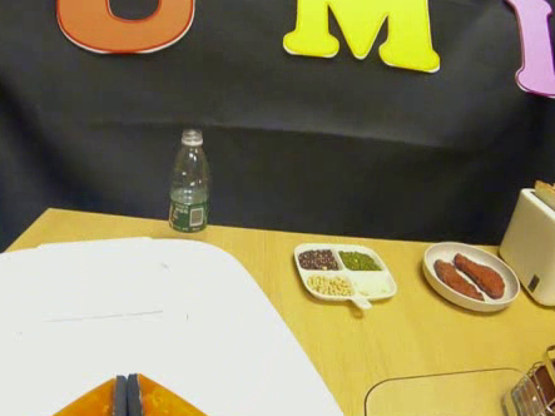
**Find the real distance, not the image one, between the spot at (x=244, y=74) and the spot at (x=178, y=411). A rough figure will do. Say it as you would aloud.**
Seventy centimetres

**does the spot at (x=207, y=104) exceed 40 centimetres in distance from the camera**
Yes

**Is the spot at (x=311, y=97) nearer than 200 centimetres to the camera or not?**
Yes

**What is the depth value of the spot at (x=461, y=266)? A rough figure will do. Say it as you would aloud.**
Sixty-seven centimetres

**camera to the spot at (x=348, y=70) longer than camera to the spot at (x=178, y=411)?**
Yes

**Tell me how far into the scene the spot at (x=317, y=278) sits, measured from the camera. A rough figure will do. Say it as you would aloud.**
Fifty-nine centimetres

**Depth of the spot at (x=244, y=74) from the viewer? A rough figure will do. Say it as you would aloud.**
Seventy-one centimetres

